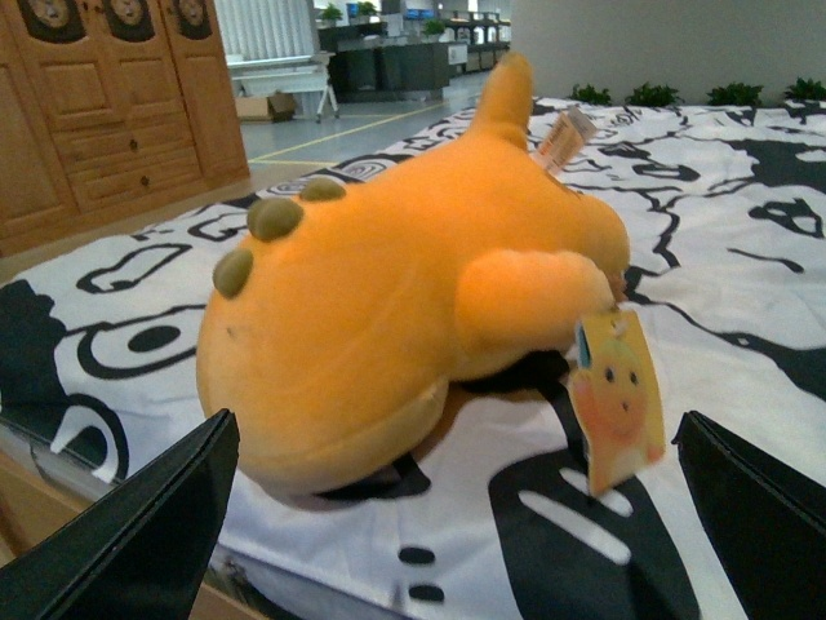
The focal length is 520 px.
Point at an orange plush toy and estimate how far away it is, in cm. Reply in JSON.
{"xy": [387, 296], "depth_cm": 20.7}
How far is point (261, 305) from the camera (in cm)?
19.4
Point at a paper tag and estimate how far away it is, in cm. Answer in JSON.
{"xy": [617, 401], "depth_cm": 21.2}
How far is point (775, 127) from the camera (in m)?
0.860
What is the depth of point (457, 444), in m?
0.248
